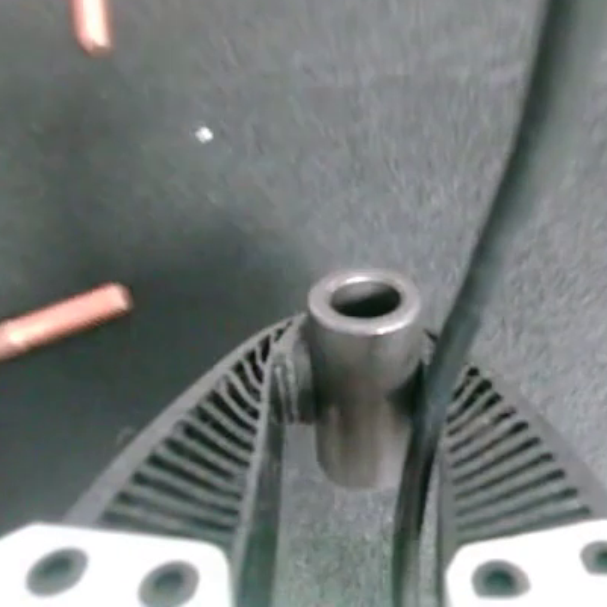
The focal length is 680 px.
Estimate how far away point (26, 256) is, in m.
0.205
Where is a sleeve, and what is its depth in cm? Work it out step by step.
Pixel: (354, 433)
Endpoints: (314, 381), (420, 377)
Size in the image = √((420 − 314)² + (381 − 377)²) = 106 px
Real size ≈ 1.8 cm
Depth = focal length × real size / size in the image = 680 × 1.8 / 106 = 11.5 cm
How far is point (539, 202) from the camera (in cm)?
20.1
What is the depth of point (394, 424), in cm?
11.6
